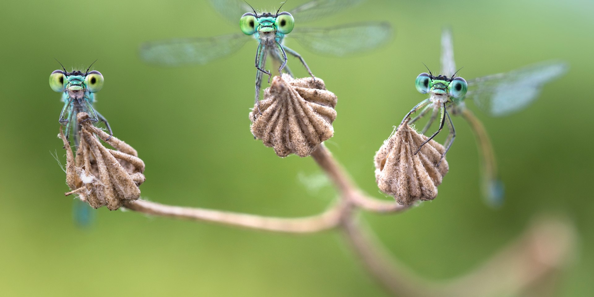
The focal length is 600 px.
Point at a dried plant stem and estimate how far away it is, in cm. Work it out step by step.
Location: (243, 218)
Opposite edges: (124, 205), (336, 225)
Span in pixels = √((336 − 124)² + (225 − 205)²) = 213 px
Actual span ≈ 1.6 cm
Distance = focal length × actual span / span in pixels = 600 × 1.6 / 213 = 4.5 cm
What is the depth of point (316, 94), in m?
0.033
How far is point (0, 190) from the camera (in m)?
0.065
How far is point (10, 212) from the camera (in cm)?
6.6
